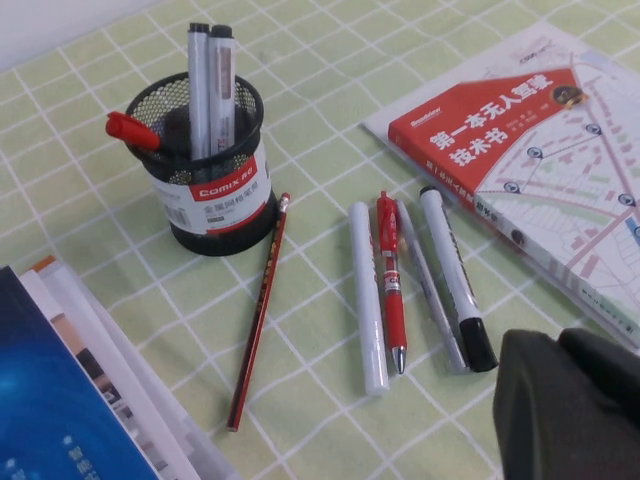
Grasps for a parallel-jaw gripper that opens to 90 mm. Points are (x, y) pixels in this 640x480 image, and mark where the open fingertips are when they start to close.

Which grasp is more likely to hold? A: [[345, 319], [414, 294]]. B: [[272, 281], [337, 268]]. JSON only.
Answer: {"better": "A", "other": "misses"}

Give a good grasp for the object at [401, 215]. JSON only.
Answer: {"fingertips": [[338, 287], [415, 281]]}

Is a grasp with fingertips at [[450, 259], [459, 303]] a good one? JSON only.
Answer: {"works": false, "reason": "too_narrow"}

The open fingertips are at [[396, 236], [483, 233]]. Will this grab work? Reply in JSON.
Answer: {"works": false, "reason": "blocked"}

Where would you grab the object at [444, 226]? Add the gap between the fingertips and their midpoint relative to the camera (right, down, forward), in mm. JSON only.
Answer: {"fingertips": [[426, 279], [479, 271]], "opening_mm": 36, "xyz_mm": [94, 19, 411]}

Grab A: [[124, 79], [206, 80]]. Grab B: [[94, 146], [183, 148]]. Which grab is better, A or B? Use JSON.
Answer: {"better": "B", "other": "finger_hits_object"}

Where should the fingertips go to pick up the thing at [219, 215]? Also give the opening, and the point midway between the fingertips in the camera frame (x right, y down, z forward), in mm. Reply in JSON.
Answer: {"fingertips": [[175, 71], [259, 61]], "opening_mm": 56, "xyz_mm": [-64, -121, 406]}

